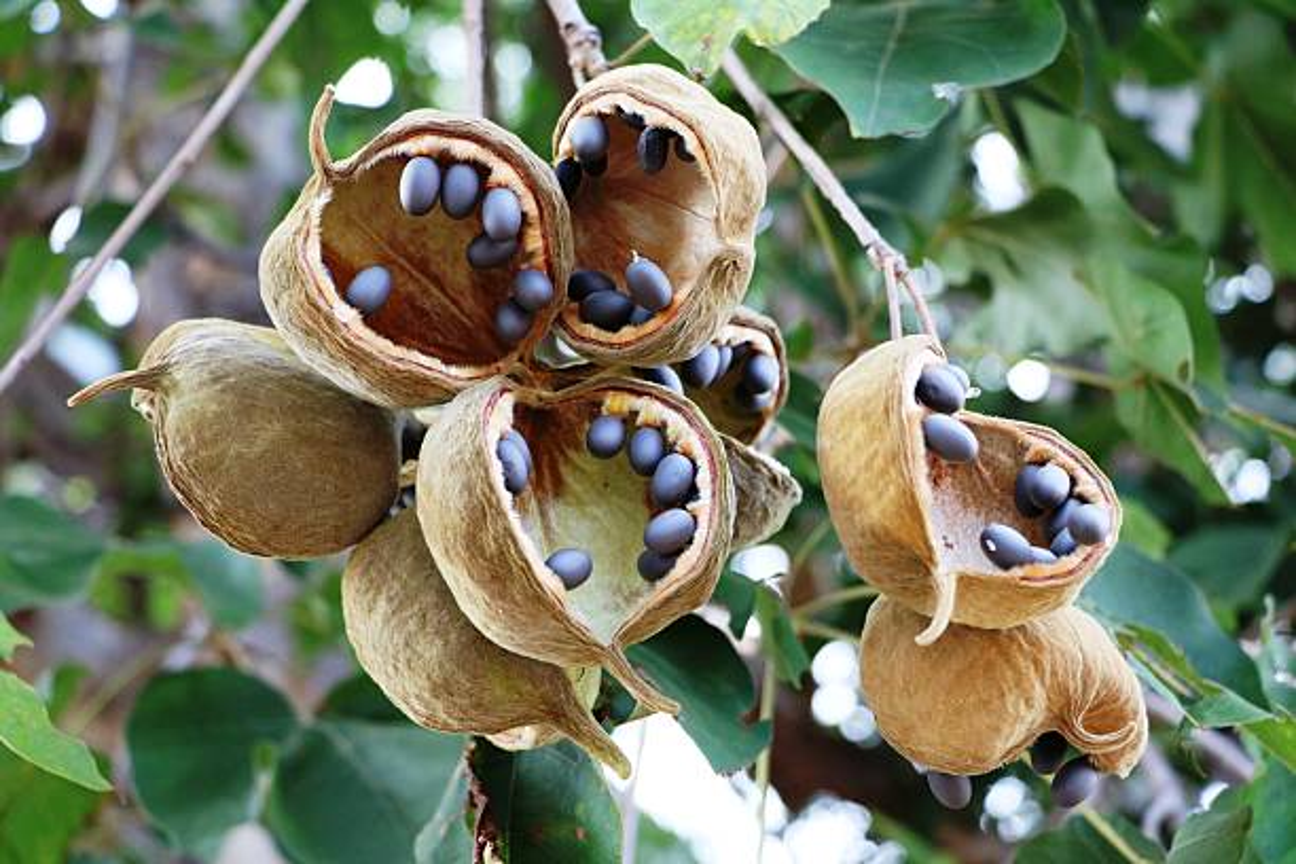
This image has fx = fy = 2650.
(1) Give me the depth of the seed pod at (570, 517).
(A) 22.7 in (B) 39.1 in
Solution: A
(2) What is the depth value of the green leaf at (204, 750)?
(A) 32.9 in (B) 19.7 in
Solution: A
(3) So how far away from us is the thin twig at (829, 187) in this picture?
(A) 11.8 in (B) 23.1 in
Solution: B
(4) What is the distance between the camera and the cluster of seed pod at (505, 422)?
(A) 30.8 in (B) 21.6 in
Solution: B
